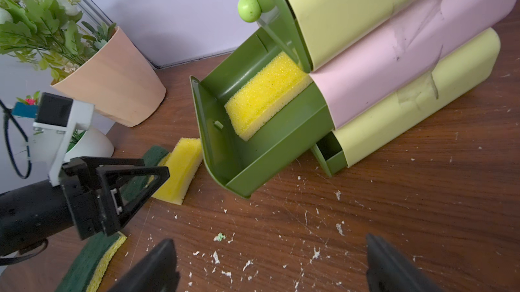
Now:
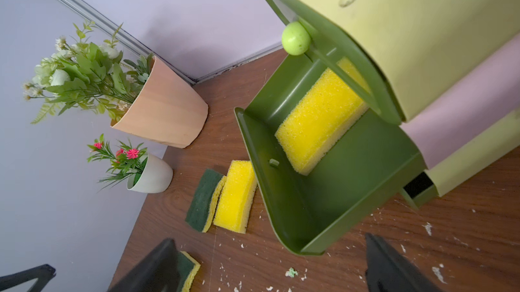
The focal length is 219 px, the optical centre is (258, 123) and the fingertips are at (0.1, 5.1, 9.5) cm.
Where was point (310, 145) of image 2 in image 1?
[252, 112]
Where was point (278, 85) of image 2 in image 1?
[234, 65]
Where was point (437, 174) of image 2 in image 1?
[343, 139]
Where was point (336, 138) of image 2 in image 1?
[275, 110]
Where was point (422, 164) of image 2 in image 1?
[329, 117]
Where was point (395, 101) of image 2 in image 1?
[302, 40]
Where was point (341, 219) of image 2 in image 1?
[263, 156]
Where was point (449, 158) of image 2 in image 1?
[352, 126]
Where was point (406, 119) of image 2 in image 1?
[313, 65]
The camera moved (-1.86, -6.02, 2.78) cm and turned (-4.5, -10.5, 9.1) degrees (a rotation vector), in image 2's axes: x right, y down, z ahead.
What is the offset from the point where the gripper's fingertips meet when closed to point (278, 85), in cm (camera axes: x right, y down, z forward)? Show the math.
Same point in image 1: (234, 65)
Lens distortion: small
Without the rotation = (234, 65) rotated by (4.5, 10.5, -9.1) degrees = (264, 48)
Parallax in y = 48 − 85 = -37 px
Pixels from centre = 48 − 123 = -75 px
Depth = (focal length × move down − pixels from centre × move ahead) / parallax = (219 × (-6.02) − (-75) × 2.78) / (-37) = (-1318.38 − (-208.5)) / (-37) = -1109.88 / (-37) = 30.0 cm
Right of the camera ≈ 2.8 cm
Down from the camera ≈ -4.9 cm
From the fingertips = (right, down, depth) − fingertips = (2.8, -4.9, 30.0) − (0.1, 5.1, 9.5) = (2.7, -10.0, 20.5) cm
Would closing now pinch that exact spot? no
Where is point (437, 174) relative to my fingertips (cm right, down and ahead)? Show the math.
Same point in image 1: (343, 139)
Lens distortion: small
Without the rotation = (343, 139) rotated by (4.5, 10.5, -9.1) degrees = (393, 104)
Parallax in y = 104 − 174 = -70 px
Pixels from centre = 104 − 123 = -19 px
Depth = (focal length × move down − pixels from centre × move ahead) / parallax = (219 × (-6.02) − (-19) × 2.78) / (-70) = (-1318.38 − (-52.82)) / (-70) = -1265.56 / (-70) = 18.1 cm
Right of the camera ≈ 14.8 cm
Down from the camera ≈ 4.0 cm
From the fingertips = (right, down, depth) − fingertips = (14.8, 4.0, 18.1) − (0.1, 5.1, 9.5) = (14.7, -1.1, 8.6) cm
Would closing now pinch that exact spot? no
